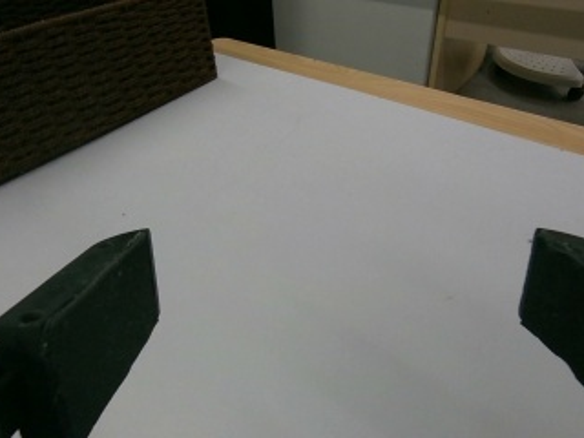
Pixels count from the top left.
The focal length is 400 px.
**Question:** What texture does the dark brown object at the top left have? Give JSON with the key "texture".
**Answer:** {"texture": "woven"}

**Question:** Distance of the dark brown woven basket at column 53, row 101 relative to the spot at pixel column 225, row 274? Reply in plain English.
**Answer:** The distance is about 272 mm.

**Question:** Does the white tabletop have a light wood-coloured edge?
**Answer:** Yes, the white tabletop has a light wood-coloured edge.

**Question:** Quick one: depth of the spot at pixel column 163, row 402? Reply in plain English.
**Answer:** The camera is 225 mm from the spot at pixel column 163, row 402.

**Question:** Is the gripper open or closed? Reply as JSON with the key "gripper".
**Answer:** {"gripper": "open"}

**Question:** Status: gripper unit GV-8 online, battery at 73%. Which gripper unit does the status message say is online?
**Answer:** Unit GV-8

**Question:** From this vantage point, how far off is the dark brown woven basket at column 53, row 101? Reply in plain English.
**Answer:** 401 mm or so.

